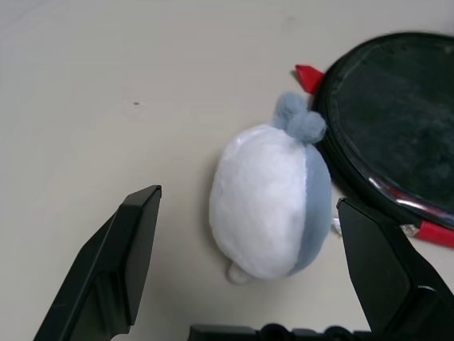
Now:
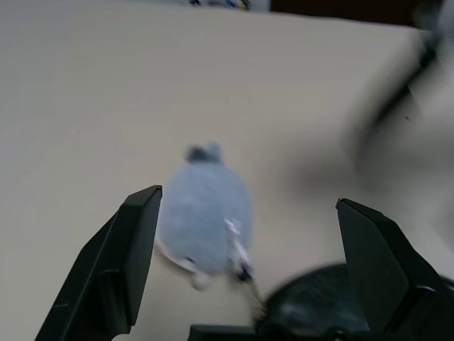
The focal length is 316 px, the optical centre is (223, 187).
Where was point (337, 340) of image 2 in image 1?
on the gripper
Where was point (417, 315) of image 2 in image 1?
on the gripper
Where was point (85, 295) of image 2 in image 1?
on the gripper
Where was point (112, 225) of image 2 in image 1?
on the gripper
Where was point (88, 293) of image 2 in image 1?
on the gripper
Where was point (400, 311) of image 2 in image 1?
on the gripper
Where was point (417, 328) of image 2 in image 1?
on the gripper
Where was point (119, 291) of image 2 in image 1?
on the gripper
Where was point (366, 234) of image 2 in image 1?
on the gripper
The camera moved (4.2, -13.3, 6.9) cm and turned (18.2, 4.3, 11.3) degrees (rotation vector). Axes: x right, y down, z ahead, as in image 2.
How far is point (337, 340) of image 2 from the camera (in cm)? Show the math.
Match in image 1: it moves with the camera, so can't triangulate
Estimated depth ~ 6.2 cm
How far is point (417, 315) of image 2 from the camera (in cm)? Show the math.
Match in image 1: it moves with the camera, so can't triangulate
Estimated depth ~ 8.0 cm
